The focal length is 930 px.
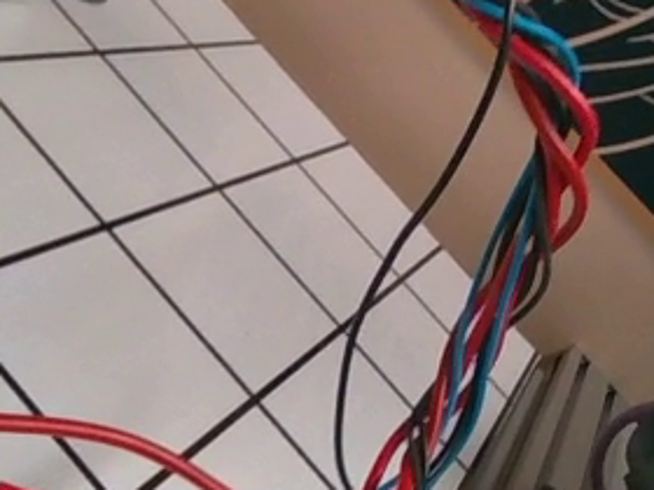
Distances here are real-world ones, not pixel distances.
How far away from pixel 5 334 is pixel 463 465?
25.6 centimetres

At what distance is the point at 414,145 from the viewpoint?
71.7 cm

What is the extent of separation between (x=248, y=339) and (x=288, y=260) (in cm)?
8.4

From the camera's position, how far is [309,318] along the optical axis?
47.2 cm

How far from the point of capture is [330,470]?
40.1cm

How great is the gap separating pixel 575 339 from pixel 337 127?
24.8 cm

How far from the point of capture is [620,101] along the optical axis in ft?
2.155

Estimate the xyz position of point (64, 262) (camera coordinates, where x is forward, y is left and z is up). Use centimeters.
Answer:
(37.3, 10.5, -0.7)

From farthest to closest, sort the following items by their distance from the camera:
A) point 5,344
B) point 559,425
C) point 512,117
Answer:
point 512,117 → point 559,425 → point 5,344

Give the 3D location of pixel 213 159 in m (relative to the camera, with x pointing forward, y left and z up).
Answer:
(0.516, 0.063, 0.047)

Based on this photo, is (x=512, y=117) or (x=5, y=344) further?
(x=512, y=117)

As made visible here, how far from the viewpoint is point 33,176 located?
397mm

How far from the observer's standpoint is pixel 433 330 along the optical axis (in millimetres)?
559

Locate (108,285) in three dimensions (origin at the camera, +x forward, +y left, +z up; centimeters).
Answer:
(38.2, 9.0, -1.7)

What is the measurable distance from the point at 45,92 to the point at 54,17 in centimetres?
7.3

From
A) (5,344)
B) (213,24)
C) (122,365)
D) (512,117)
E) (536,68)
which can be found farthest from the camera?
(512,117)

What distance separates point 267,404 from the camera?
1.312ft

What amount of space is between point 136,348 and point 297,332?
0.353ft

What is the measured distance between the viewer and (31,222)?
375mm

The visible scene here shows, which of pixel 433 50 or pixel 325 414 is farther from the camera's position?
pixel 433 50

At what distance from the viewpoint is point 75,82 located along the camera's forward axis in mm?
468

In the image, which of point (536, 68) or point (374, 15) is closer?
point (536, 68)

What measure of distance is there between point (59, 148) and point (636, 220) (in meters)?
0.428
